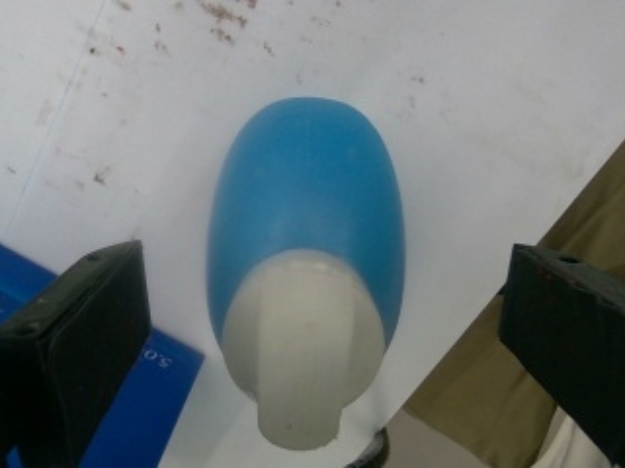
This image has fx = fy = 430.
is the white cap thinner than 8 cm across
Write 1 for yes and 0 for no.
1

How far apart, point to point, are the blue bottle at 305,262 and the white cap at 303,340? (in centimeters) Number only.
1.6

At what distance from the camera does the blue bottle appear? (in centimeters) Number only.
8.4

